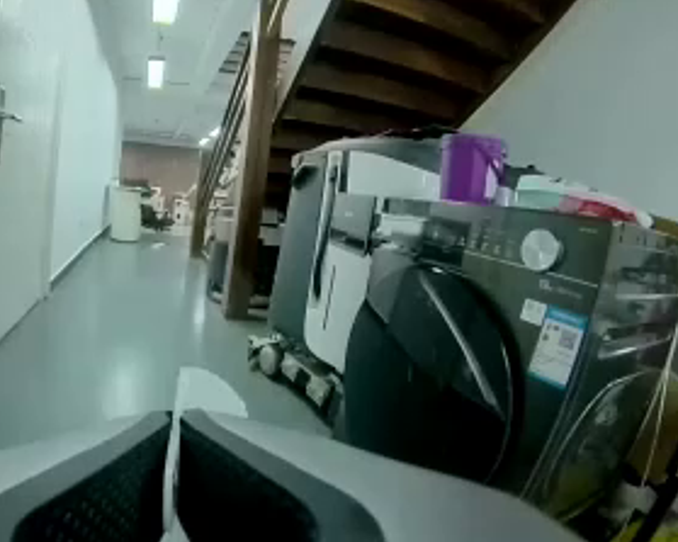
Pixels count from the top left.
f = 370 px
**What's the camera's distance to point column 52, row 117 (m)? Round it.**
1.5 m

**How far does the dark front-loading washing machine located at column 509, row 351 lie from the point of view of this shot (m)? Round it.**
0.7 m

**How long would a straight line from the purple cup located at column 472, row 164 to point column 329, row 331 be (m)? Round it.**
0.8 m

**Estimate how far from the lens point column 244, row 239 is. Report lengths in m. Round it.**
2.2 m

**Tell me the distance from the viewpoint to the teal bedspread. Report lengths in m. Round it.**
Teal bedspread not visible

